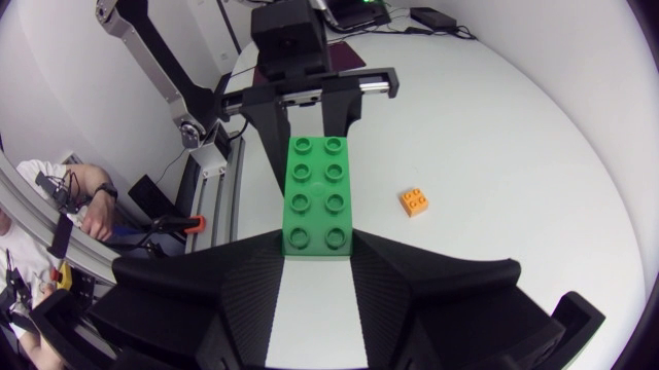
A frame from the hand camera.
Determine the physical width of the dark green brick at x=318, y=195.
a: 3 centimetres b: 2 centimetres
a

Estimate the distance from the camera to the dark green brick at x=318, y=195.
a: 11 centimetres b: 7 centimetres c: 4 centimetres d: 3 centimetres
a

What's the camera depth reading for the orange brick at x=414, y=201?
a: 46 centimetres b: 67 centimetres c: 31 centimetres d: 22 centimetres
c

